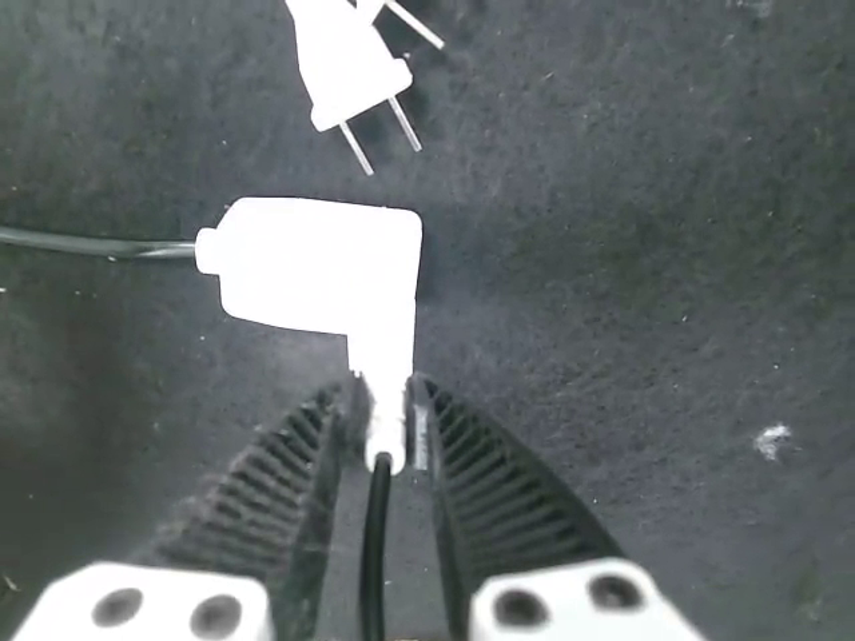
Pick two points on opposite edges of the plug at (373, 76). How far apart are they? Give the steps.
Actual span ≈ 2.2 cm
Opposite edges: (309, 92), (408, 68)
Span in the image = sqrt((408 - 309)^2 + (92 - 68)^2) = 102 px
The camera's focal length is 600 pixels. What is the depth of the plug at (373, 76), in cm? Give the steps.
Distance from the camera = focal length * actual span / span in the image = 600 * 2.2 / 102 = 12.9 cm
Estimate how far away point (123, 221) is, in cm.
16.1
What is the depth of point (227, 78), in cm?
14.1
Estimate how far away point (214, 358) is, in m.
0.182
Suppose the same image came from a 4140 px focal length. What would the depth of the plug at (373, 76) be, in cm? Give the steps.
Distance from the camera = focal length * actual span / span in the image = 4140 * 2.2 / 102 = 89.3 cm
